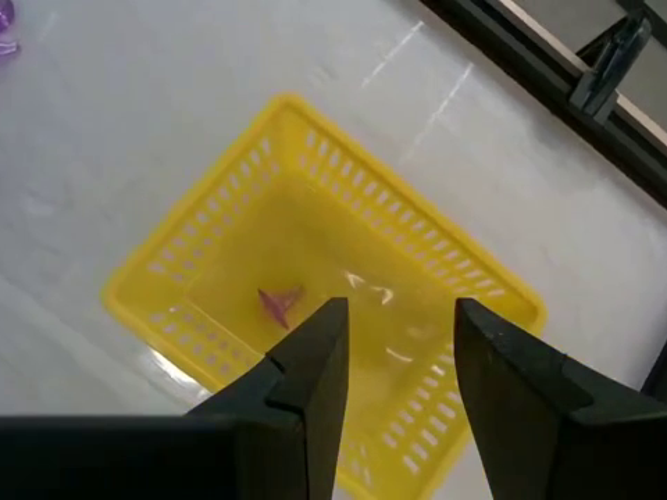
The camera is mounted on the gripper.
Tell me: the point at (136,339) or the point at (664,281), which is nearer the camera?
point at (136,339)

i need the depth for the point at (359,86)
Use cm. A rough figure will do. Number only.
26

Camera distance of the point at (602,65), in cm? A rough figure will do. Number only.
25

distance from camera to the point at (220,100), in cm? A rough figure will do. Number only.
25

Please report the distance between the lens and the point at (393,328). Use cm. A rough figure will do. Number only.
24

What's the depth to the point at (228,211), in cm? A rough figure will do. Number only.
22

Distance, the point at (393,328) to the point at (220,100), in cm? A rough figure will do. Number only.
15

